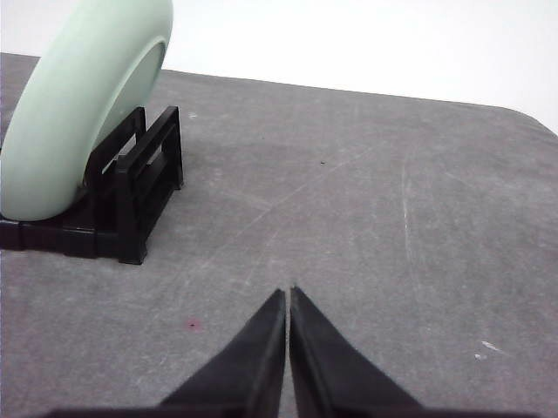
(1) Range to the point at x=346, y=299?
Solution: 28.1 centimeters
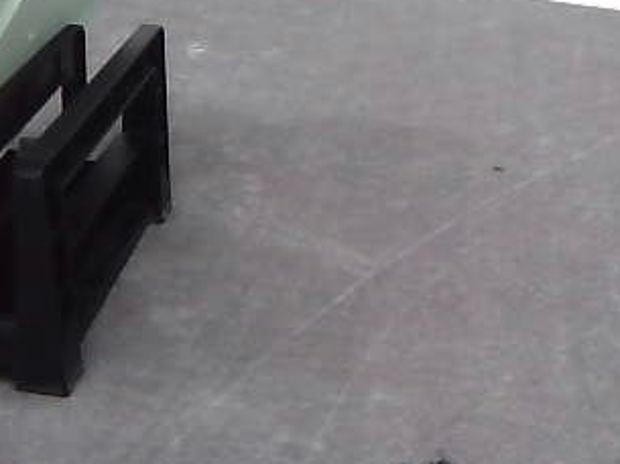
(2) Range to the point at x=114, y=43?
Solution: 54.4 centimeters
